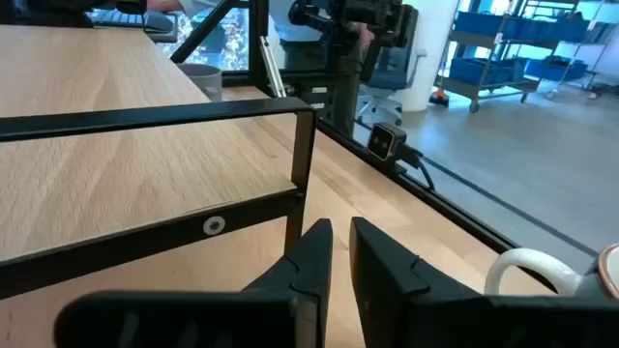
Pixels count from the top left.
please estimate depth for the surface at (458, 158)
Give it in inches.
approx. 87.7 in
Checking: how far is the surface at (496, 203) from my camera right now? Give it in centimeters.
approx. 181.4 cm
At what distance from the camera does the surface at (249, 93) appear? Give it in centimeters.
approx. 70.1 cm
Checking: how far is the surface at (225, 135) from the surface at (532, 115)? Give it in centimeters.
approx. 367.7 cm
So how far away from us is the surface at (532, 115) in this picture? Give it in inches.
approx. 119.7 in
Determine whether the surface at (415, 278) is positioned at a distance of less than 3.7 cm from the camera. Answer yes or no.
no
